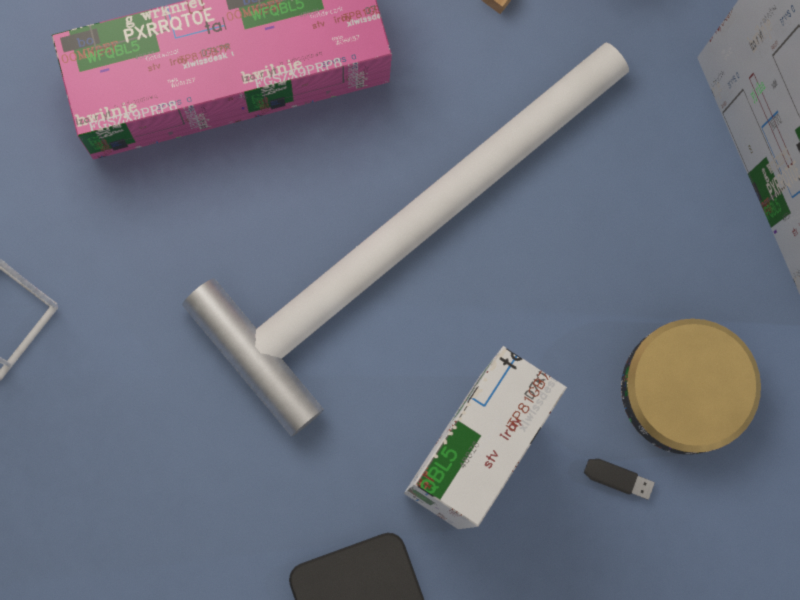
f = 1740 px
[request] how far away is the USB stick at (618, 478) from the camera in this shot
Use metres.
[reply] 1.113 m
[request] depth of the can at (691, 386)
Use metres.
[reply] 1.095 m
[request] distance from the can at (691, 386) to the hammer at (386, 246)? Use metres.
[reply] 0.213 m
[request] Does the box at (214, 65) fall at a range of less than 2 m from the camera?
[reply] yes
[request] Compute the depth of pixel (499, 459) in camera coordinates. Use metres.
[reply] 0.946 m
